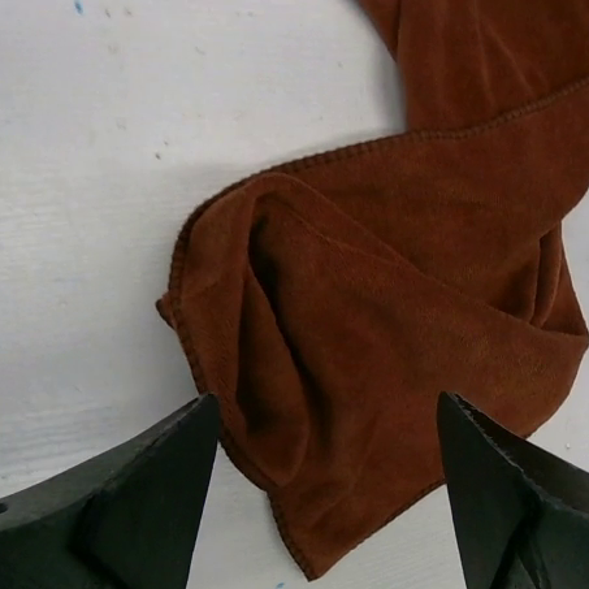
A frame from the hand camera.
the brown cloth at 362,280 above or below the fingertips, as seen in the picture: above
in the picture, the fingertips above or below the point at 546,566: above
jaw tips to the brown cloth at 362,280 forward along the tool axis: 0.064m
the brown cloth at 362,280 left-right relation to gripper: right
